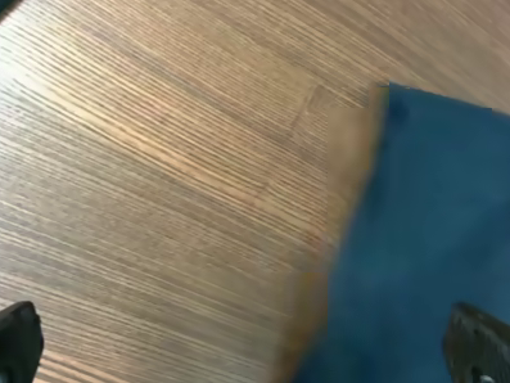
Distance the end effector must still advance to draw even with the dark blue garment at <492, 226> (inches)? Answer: Roughly 8.3 in.
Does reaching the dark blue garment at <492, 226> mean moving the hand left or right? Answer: From what I can see, right.
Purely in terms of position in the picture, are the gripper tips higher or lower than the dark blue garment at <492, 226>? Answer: In the picture, the gripper tips appear lower than the dark blue garment at <492, 226>.
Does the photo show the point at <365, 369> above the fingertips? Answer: No.
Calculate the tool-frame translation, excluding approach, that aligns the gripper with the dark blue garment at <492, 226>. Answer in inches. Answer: Shift 7.8 in right and 4.4 in down.
